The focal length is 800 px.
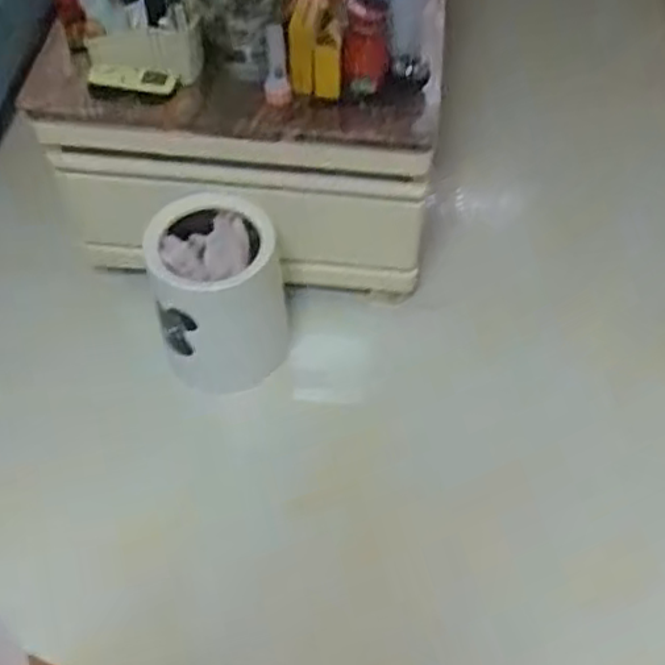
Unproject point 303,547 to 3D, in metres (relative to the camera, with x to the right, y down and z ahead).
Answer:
(-0.058, 0.434, 1.600)

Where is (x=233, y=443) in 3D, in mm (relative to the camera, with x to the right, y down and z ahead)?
(-196, 221, 1588)

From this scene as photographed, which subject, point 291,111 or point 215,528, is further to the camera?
point 215,528

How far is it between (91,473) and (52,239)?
49.3cm

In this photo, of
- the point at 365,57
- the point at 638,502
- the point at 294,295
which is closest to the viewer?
the point at 365,57

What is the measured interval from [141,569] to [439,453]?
63.4 cm

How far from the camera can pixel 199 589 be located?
1.597 m

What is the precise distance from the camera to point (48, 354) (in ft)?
5.424

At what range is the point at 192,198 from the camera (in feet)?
4.565

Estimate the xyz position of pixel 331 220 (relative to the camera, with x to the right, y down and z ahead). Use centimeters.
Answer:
(-0.2, -20.5, 147.0)

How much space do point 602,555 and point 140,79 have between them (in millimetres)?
1225

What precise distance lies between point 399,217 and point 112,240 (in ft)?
1.781

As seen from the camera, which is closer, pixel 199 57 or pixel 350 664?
pixel 199 57

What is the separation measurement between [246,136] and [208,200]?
0.487 feet

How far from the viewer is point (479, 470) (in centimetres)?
153.0

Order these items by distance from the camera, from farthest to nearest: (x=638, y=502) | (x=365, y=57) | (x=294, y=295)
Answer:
(x=294, y=295)
(x=638, y=502)
(x=365, y=57)

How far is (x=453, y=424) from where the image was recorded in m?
1.512

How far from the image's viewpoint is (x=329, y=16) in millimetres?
1266

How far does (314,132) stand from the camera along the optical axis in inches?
50.98

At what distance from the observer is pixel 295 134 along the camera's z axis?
1308 millimetres

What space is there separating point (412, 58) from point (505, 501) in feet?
2.782

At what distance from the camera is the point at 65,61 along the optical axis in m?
1.270

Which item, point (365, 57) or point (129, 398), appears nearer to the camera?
point (365, 57)
